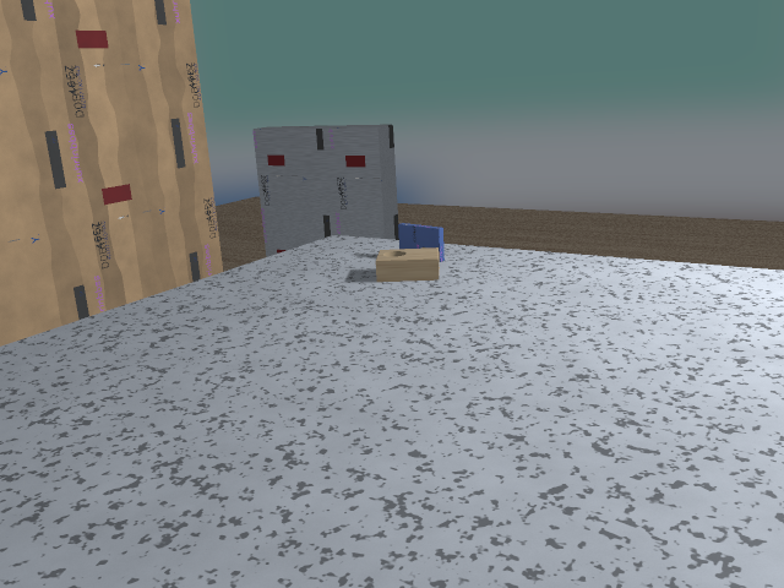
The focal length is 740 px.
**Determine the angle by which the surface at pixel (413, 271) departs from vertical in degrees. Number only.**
0

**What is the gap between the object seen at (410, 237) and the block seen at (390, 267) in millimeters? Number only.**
28

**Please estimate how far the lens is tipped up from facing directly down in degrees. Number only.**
74

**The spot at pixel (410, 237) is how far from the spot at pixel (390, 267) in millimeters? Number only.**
117

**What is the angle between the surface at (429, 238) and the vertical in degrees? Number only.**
0

